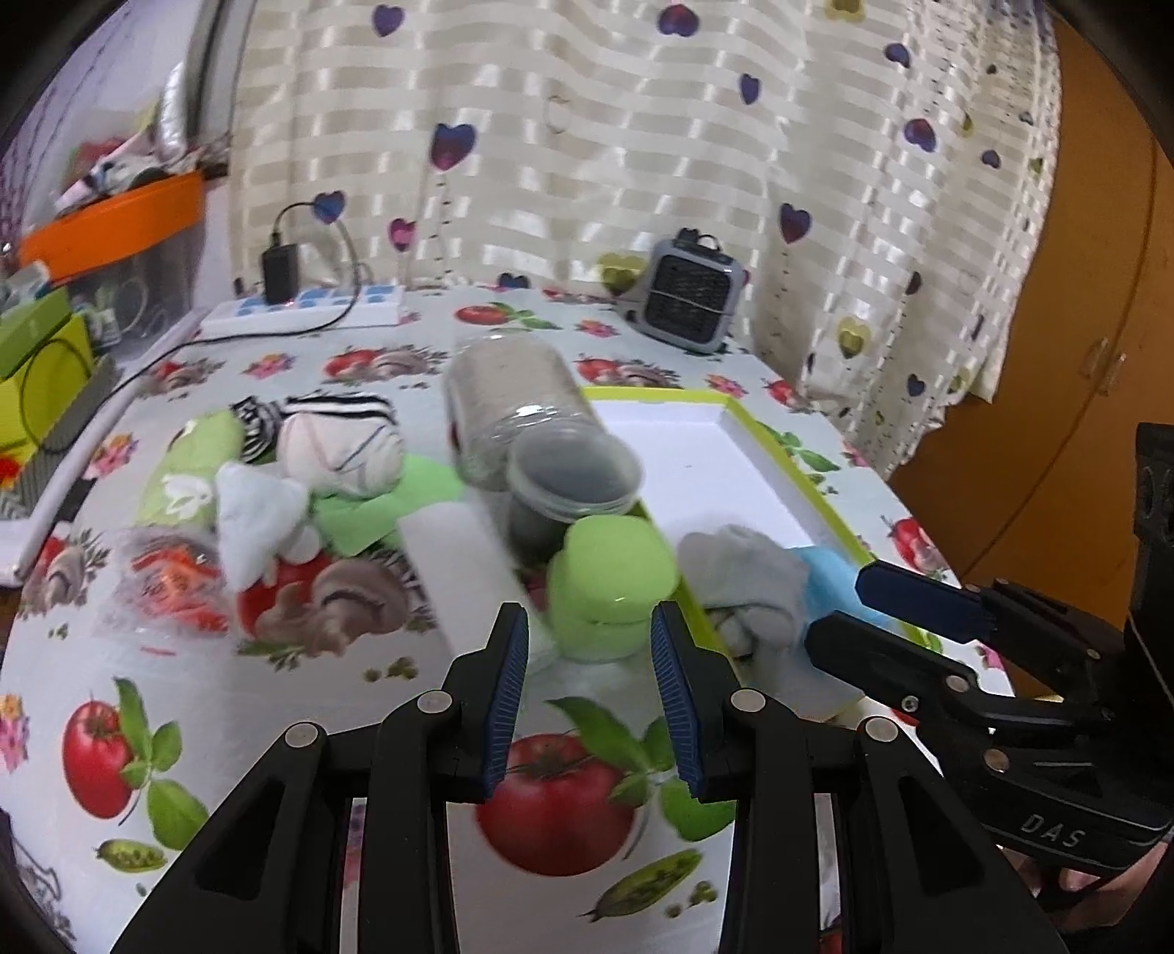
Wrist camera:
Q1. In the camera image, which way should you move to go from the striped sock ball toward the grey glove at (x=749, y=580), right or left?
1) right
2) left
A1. 1)

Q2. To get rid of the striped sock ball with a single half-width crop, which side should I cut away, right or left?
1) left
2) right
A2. 1)

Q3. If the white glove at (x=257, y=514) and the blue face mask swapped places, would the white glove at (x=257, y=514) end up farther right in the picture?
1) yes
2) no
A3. 1)

